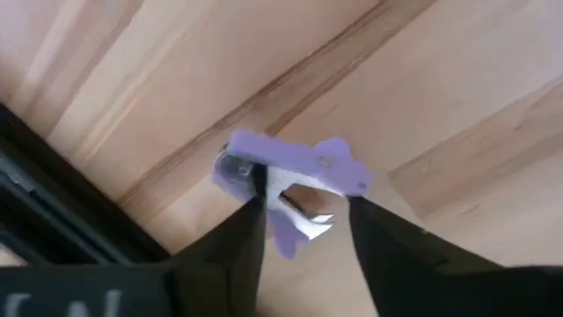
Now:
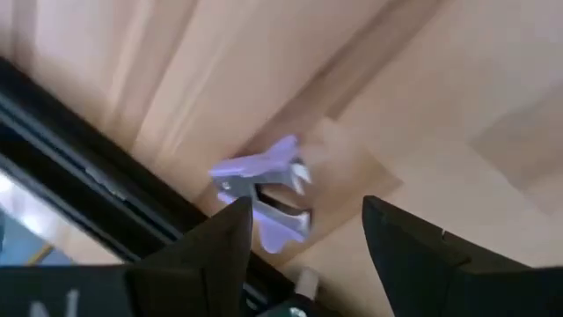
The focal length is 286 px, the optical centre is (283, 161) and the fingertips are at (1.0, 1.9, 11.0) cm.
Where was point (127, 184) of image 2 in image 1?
[35, 173]
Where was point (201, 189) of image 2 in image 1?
[127, 188]
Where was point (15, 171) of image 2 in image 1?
out of view
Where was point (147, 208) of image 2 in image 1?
[56, 201]
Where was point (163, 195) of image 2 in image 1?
[79, 189]
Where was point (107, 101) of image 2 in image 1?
[25, 78]
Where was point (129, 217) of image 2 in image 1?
[33, 210]
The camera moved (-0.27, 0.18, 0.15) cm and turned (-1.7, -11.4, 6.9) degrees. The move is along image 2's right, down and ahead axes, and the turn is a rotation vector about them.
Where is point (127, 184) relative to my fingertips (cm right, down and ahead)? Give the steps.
Match in image 1: (35, 173)
Lens distortion: small
Without the rotation = (35, 173) rotated by (1.7, 11.4, -6.9) degrees = (123, 186)
Shift in x = 123 - 127 = -4 px, too small to triangulate
Depth ≈ 16.2 cm
Right of the camera ≈ -9.0 cm
Down from the camera ≈ 1.3 cm
From the fingertips = (right, down, depth) - fingertips = (-9.0, 1.3, 16.2) - (1.0, 1.9, 11.0) = (-10.0, -0.6, 5.2) cm
Is that point where the fingertips would close? no
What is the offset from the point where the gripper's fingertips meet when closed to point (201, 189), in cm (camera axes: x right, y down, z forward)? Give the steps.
Match in image 1: (127, 188)
Lens distortion: small
Without the rotation = (127, 188) rotated by (1.7, 11.4, -6.9) degrees = (198, 191)
Shift in x = 198 - 201 = -3 px, too small to triangulate
Depth ≈ 16.3 cm
Right of the camera = (x - centre x) × depth / focal length = (201 - 283) × 16.3 / 286 = -4.7 cm
Down from the camera = (y - centre y) × depth / focal length = (189 - 161) × 16.3 / 286 = 1.6 cm
From the fingertips = (right, down, depth) - fingertips = (-4.7, 1.6, 16.3) - (1.0, 1.9, 11.0) = (-5.7, -0.3, 5.3) cm
Is that point where the fingertips would close? no
